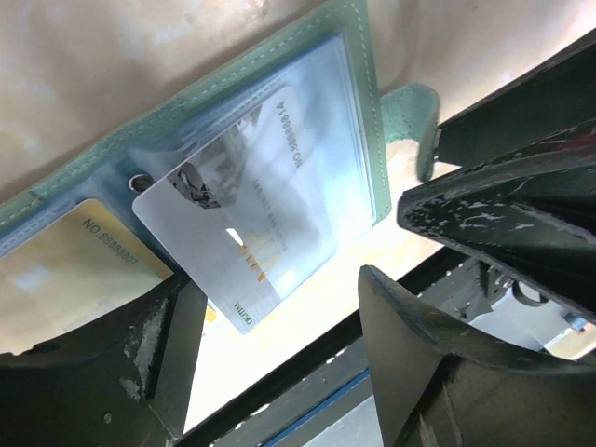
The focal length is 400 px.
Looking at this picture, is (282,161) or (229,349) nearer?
(282,161)

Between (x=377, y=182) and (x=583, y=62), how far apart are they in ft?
0.25

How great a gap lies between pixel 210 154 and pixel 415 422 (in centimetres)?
8.3

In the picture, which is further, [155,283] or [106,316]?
[155,283]

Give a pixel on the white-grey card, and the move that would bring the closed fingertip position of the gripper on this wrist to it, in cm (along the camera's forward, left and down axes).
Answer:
(241, 214), offset (-2.0, 1.1, -2.2)

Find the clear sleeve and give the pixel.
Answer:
[339, 141]

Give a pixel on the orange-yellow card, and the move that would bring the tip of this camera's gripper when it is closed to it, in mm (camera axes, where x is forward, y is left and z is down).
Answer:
(54, 274), offset (-29, 68, -4)

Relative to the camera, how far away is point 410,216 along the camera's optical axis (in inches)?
5.04

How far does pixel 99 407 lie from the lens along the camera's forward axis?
6.3 cm

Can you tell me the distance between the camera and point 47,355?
0.207 feet

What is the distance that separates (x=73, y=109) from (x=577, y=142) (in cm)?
11.3

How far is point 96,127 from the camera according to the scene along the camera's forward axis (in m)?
0.10

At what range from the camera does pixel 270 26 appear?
0.11m

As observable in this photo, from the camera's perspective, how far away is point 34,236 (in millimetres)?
108

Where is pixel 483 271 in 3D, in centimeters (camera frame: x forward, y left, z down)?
(30.5, -13.8, 3.6)

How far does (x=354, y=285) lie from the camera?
0.741 ft

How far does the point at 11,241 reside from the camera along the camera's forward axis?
10.6 centimetres

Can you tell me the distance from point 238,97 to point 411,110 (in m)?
0.07

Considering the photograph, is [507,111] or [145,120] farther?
[507,111]

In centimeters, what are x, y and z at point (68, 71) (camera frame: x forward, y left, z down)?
(8.8, 5.2, -3.4)
